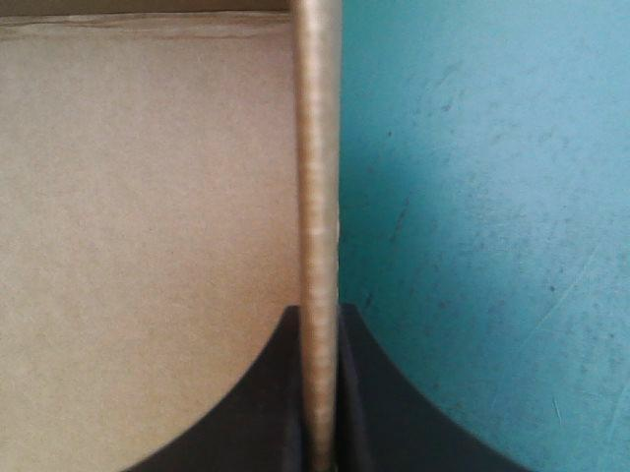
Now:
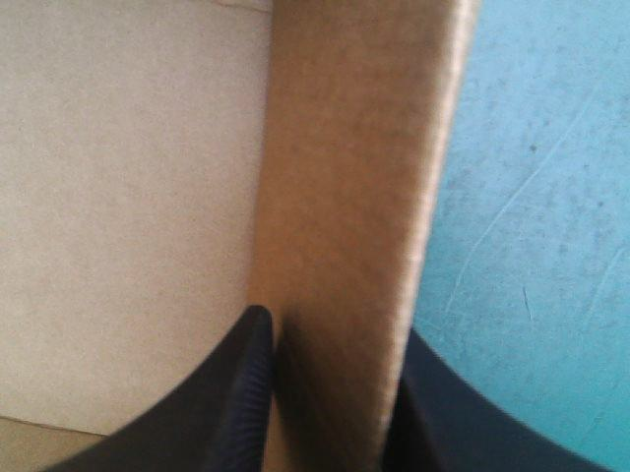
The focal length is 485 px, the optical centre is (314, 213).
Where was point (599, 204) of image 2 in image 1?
[610, 335]
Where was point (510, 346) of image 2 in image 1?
[545, 448]
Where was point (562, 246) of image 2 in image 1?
[583, 367]
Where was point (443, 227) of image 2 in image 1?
[486, 343]
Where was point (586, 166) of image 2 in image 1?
[596, 305]
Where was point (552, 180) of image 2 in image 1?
[570, 314]
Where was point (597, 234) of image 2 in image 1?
[611, 360]
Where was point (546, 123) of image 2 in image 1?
[561, 271]
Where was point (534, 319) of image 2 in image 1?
[563, 426]
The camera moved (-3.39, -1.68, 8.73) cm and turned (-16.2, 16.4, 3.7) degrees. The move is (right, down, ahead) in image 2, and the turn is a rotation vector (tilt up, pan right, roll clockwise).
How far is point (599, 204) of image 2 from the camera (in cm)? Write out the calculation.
In image 1: (610, 335)
Lens distortion: small
Without the rotation = (610, 335) rotated by (16.2, -16.4, -3.7) degrees = (441, 176)
Disparity in x = 441 - 599 = -158 px
Pixels from centre = 441 - 314 = 127 px
Depth = (focal length * move right - pixels from centre * move ahead) / disparity = (485 * (-3.39) - 127 * 8.73) / (-158) = (-1644.15 - 1108.71) / (-158) = -2752.86 / (-158) = 17.4 cm
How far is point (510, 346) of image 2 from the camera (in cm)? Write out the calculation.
In image 1: (545, 448)
Lens distortion: small
Without the rotation = (545, 448) rotated by (16.2, -16.4, -3.7) degrees = (388, 274)
Disparity in x = 388 - 510 = -122 px
Pixels from centre = 388 - 314 = 74 px
Depth = (focal length * move right - pixels from centre * move ahead) / disparity = (485 * (-3.39) - 74 * 8.73) / (-122) = (-1644.15 - 646.02) / (-122) = -2290.17 / (-122) = 18.8 cm
